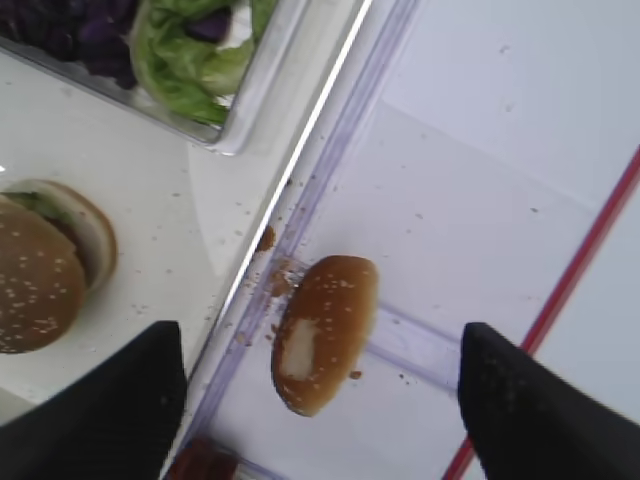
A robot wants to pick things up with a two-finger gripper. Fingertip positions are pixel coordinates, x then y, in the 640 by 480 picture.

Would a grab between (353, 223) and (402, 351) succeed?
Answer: No

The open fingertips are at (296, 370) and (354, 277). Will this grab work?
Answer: No

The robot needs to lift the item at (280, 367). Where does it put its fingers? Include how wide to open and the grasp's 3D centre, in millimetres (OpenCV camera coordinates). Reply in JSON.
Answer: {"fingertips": [[274, 299], [376, 350]], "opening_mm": 61, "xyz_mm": [1, 54, 262]}

